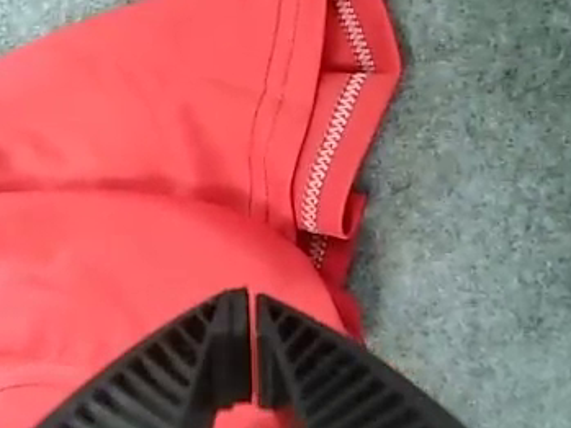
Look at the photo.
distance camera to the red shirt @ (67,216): 24.3 centimeters
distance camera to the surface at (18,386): 25.8 centimeters
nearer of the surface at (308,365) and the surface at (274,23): The surface at (308,365)
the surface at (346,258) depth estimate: 25.6 centimeters
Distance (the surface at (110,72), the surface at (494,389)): 17.3 centimeters
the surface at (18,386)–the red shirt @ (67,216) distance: 6.3 centimeters
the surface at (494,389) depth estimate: 25.8 centimeters
